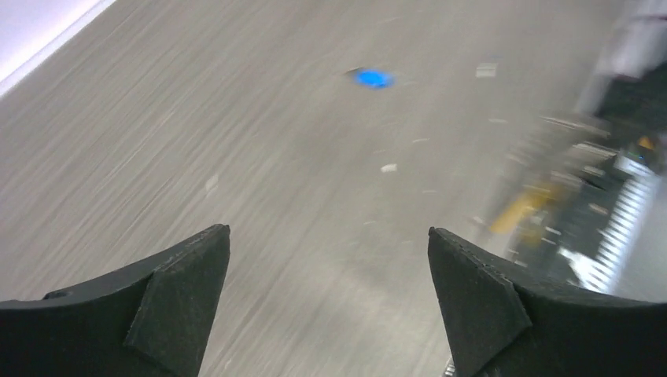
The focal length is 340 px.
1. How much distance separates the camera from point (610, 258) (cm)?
approx. 44.3 centimetres
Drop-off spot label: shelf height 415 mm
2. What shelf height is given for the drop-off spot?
The shelf height given is 415 mm.
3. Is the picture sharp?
No, most of the scene is badly blurred, though the gripper fingers are fairly clear.
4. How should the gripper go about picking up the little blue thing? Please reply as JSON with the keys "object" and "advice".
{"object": "small blue item", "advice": "Get a sharper view first, then approach slowly from above and close the fingers gently around it."}
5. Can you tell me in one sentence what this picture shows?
It is a blurry view past two dark gripper fingers of a greyish surface with a small blue item on it and a jumble of dark, white and yellowish things at the right.
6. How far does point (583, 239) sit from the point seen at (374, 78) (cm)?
approx. 36.7 centimetres
